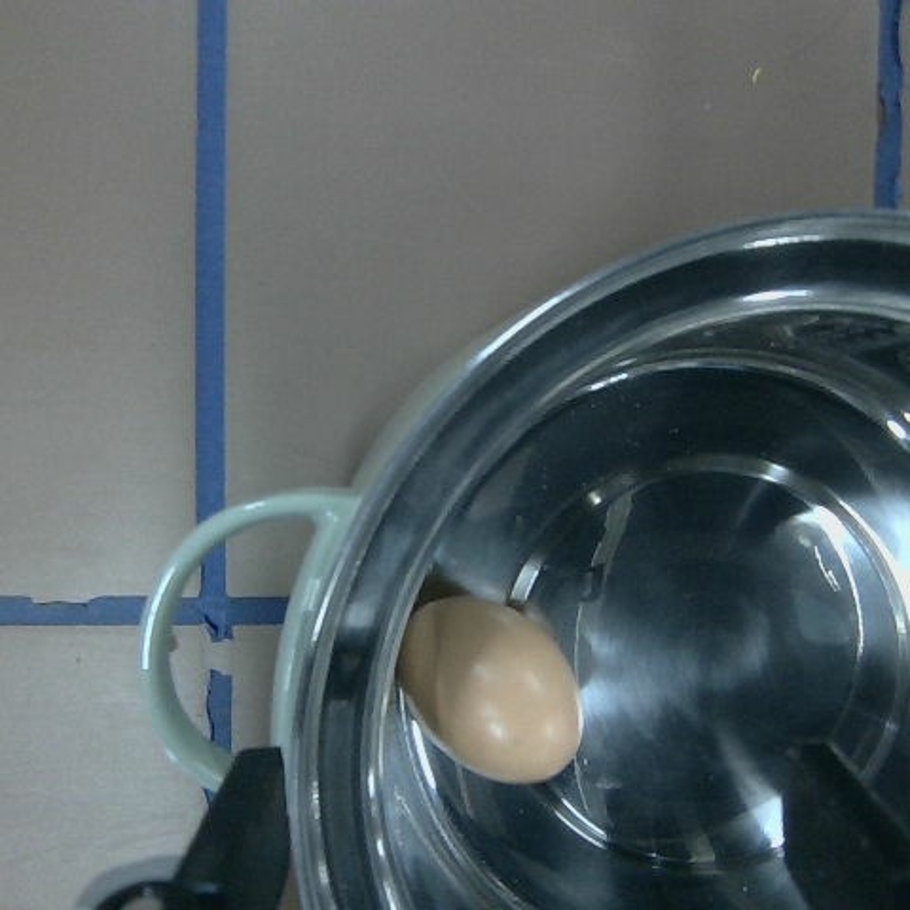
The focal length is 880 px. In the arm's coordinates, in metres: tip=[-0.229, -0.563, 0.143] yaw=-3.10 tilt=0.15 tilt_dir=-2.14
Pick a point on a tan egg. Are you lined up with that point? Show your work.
Tan egg: pixel (486, 677)
Where the gripper would land: (483, 675)
Gap right in the image ≈ 0.000 m
Gap up in the image ≈ -0.001 m
Image right, in the arm's axes = (cos(yaw), sin(yaw)) = (cos(-3.10), sin(-3.10)) = (-0.999, -0.042)
Image up, in the arm's axes = (-sin(yaw), cos(yaw)) = (0.042, -0.999)
Move = gap right × image right + gap up × image up = 0.000 × (-0.999, -0.042) + (-0.001) × (0.042, -0.999) = (0.000, 0.001) m
New position = tip + move = (-0.229, -0.563) + (0.000, 0.001) = (-0.229, -0.562) m
Distance to move = √(0.000² + 0.001²) = 0.001 m
Lined up (within 0.02 m)? 0.001 < 0.02, so yes
